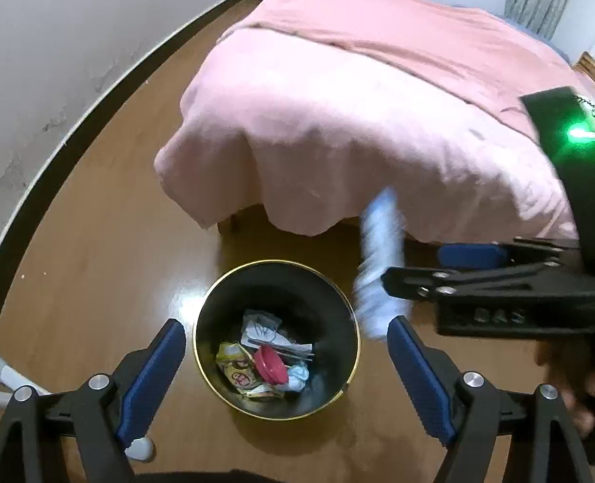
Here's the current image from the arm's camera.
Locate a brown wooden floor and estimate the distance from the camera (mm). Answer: <100, 239>, 647 mm
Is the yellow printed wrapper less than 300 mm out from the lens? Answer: nope
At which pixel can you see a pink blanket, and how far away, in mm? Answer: <378, 123>, 360 mm
